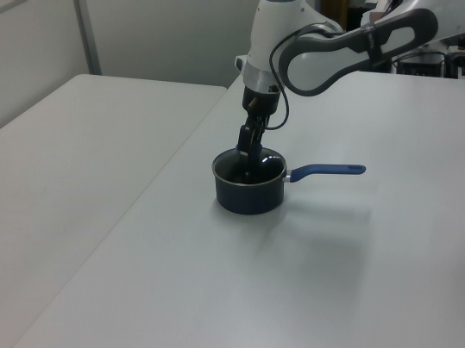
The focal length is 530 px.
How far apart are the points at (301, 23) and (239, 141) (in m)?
0.262
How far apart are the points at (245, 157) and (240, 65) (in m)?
0.192
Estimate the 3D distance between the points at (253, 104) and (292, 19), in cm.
18.6
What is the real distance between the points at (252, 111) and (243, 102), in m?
0.029
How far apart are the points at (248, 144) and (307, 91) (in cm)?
20.4
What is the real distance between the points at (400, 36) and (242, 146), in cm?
38.4
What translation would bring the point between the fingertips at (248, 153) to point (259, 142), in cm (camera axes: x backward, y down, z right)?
-1.5, -2.7, 2.4
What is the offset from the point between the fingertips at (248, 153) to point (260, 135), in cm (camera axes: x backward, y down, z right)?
-0.3, -4.1, 2.7
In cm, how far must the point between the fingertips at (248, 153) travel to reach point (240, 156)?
5.3
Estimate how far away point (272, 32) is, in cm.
95.6
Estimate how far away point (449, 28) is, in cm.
84.2
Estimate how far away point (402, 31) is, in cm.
83.2
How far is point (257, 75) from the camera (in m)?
1.015
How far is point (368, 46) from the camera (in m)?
0.853
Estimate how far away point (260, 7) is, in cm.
95.7
